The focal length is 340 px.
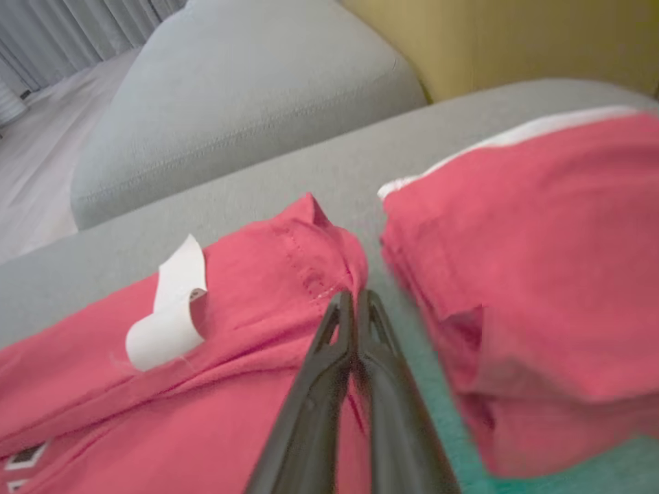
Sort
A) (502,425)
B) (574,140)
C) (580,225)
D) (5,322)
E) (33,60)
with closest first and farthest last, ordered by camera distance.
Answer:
(502,425), (580,225), (574,140), (5,322), (33,60)

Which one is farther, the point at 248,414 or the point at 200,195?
the point at 200,195

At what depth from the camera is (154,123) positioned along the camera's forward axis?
0.52 m

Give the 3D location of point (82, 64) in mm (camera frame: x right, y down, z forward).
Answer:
(-2155, -1594, 3114)

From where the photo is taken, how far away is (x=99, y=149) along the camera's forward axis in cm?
53.1

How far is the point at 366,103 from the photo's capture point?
47.1 cm

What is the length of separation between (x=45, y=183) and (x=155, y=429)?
186.8 cm

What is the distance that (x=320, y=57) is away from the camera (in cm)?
51.4

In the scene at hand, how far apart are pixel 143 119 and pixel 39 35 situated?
11.659 ft

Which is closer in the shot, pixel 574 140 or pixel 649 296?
pixel 649 296

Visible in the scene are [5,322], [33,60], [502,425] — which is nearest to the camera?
[502,425]

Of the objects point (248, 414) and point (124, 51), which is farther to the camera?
point (124, 51)

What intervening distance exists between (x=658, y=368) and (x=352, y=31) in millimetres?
618

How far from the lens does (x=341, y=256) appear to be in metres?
0.14

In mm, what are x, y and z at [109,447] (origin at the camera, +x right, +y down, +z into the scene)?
(-90, 82, 135)

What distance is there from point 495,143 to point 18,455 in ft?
0.92

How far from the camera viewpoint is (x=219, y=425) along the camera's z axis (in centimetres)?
12.2

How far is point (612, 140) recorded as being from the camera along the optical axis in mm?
147

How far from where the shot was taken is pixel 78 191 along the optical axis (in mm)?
498

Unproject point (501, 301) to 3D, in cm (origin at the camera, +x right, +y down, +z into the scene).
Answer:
(5.9, 1.9, 11.1)

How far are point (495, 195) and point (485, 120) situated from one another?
0.16 m

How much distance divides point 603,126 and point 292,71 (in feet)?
1.43

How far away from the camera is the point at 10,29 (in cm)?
287.5
